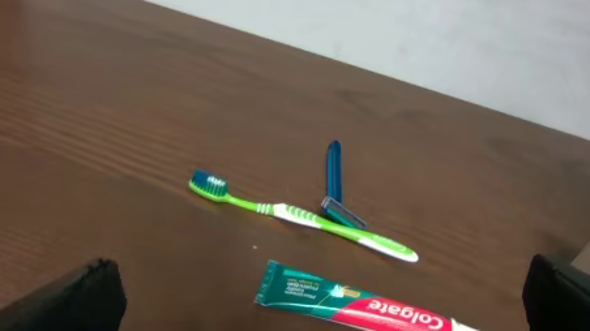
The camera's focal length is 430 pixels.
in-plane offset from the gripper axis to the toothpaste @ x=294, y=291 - left by 0 in, then down by 5 in
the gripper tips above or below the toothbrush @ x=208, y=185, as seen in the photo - below
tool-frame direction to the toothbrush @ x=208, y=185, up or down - down
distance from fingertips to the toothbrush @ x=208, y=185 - 10 in
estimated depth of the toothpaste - 11 in
